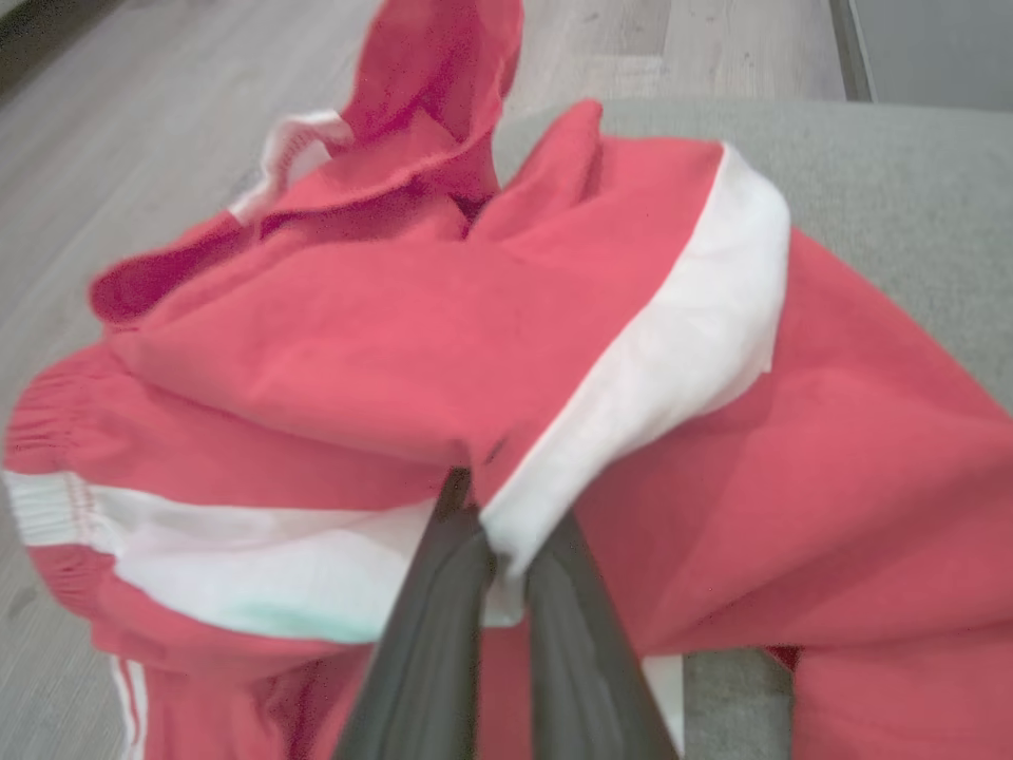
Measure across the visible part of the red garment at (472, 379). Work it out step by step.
Physical span ~ 23.3 cm
Edge pixels: (34, 379), (973, 379)
Span in the image = 973 - 34 = 939 px
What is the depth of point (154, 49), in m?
1.20
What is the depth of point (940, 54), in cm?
45.5
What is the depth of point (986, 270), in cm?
15.6
